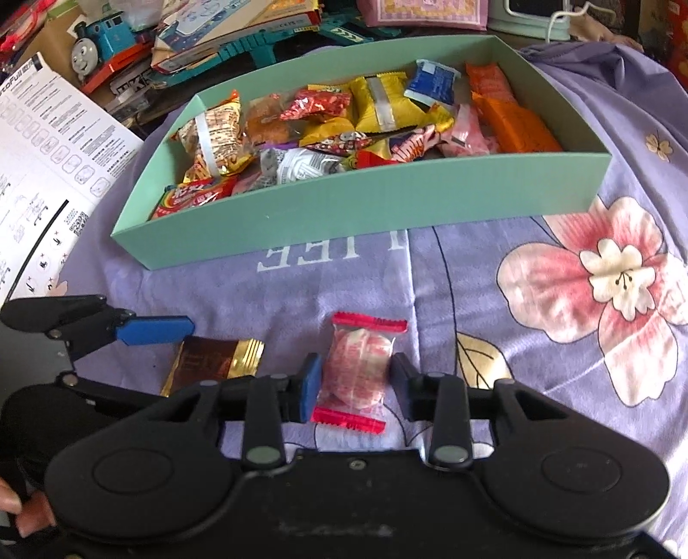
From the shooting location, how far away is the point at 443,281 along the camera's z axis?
0.193 metres

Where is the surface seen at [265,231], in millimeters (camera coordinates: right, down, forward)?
(-64, -38, 218)

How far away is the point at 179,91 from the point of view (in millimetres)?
503

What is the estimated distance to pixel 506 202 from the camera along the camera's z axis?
0.192m

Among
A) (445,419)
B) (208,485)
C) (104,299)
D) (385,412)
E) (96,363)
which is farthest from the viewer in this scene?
(96,363)

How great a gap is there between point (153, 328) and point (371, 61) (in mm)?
352

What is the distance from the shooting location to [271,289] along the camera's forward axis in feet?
0.700

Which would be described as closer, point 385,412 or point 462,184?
point 385,412

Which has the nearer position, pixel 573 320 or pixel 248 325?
pixel 573 320

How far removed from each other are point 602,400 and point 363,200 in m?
0.189

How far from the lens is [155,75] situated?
1.431 feet

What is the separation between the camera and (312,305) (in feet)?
0.656

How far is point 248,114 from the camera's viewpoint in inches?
11.65

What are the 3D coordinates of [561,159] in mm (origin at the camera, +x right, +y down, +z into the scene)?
(126, -77, 156)

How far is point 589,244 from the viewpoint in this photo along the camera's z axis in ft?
0.597

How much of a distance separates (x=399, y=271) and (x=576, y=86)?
1.184ft

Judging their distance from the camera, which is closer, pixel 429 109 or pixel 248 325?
pixel 248 325

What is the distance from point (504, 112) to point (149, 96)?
68.9 cm

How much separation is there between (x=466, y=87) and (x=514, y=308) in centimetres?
27.2

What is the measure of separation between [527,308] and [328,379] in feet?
0.397

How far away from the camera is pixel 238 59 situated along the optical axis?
489mm

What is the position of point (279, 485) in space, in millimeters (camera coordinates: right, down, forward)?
(-14, 36, 48)

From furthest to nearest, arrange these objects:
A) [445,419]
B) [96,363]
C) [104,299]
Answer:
[96,363], [104,299], [445,419]
